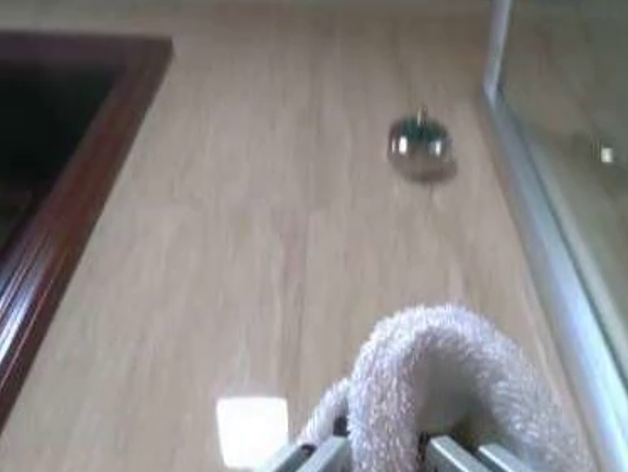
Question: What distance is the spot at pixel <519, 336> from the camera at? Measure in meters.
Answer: Maybe 0.542 meters.

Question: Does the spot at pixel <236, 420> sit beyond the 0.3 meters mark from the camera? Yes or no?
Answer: Yes

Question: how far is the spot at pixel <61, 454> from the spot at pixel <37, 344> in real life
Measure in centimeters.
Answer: Approximately 10.9 centimeters.

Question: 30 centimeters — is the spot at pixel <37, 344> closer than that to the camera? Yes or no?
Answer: No

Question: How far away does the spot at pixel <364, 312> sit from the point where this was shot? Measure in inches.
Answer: Roughly 22.6 inches.

